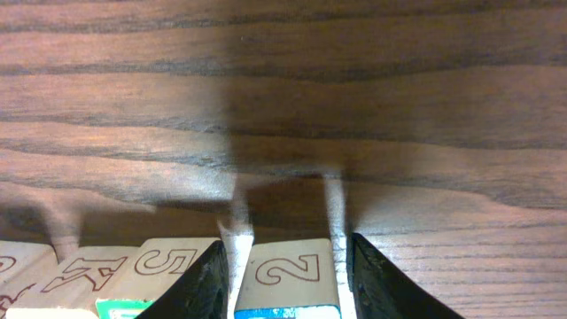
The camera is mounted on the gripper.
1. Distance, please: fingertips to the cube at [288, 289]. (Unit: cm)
The fingertips are 1.3cm from the cube at [288, 289].
